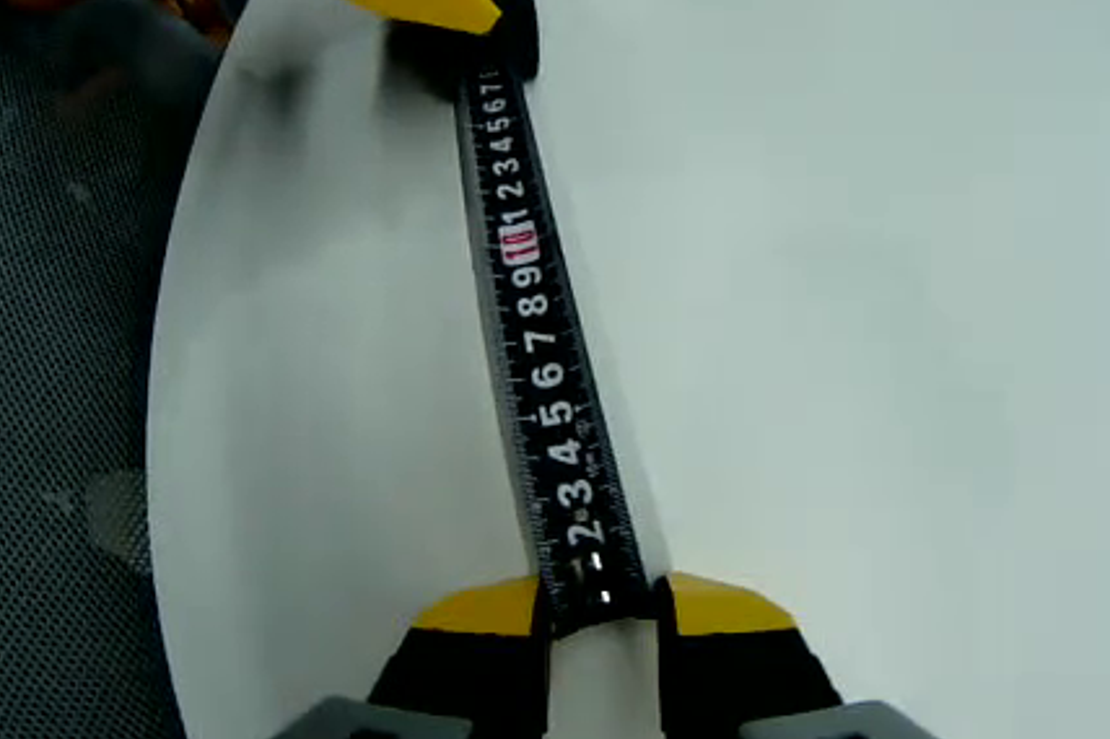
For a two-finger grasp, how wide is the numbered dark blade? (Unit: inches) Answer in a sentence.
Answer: It measures about 0.9 in.
